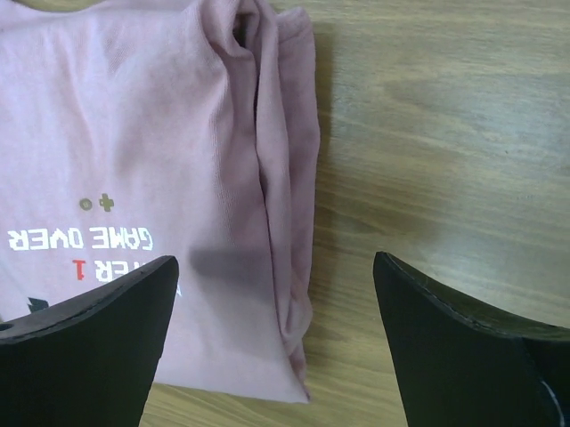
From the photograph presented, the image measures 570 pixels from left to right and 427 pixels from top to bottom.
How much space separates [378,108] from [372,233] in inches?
2.60

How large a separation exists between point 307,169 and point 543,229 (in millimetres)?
117

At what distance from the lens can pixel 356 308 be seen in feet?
0.687

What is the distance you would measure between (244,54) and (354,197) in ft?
0.296

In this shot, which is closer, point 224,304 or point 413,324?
point 413,324

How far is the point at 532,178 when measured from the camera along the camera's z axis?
0.533 ft

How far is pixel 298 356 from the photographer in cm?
19.8

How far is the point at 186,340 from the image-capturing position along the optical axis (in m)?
0.188

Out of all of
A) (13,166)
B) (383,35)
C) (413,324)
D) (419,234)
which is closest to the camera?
(413,324)

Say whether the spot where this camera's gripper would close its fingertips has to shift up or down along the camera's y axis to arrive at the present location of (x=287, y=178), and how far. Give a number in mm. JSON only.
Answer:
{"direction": "up", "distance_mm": 37}

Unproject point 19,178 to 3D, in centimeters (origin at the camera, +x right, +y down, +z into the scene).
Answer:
(-16.6, -2.3, 21.6)

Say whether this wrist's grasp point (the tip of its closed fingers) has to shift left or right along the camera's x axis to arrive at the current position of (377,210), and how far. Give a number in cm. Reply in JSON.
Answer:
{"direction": "right", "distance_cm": 5.4}

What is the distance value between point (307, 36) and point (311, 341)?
0.576ft

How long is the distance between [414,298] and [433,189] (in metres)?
0.092

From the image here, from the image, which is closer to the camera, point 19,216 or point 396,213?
point 396,213

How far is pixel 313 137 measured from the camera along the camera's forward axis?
0.178 metres

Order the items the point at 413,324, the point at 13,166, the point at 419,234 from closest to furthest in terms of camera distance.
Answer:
the point at 413,324, the point at 419,234, the point at 13,166

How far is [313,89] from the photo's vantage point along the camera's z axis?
0.172m

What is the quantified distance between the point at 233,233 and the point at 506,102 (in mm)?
137

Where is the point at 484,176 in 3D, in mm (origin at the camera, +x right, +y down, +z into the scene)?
(96, -19, 169)

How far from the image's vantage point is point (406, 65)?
16.6 centimetres

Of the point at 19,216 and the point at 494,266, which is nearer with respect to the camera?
the point at 494,266

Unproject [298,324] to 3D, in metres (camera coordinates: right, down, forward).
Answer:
(0.006, 0.056, 0.180)

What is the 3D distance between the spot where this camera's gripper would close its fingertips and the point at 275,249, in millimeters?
18

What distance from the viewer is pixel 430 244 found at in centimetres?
18.5

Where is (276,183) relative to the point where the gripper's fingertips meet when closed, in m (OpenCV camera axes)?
(0.000, -0.034, 0.013)

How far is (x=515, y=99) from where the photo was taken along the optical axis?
156 millimetres
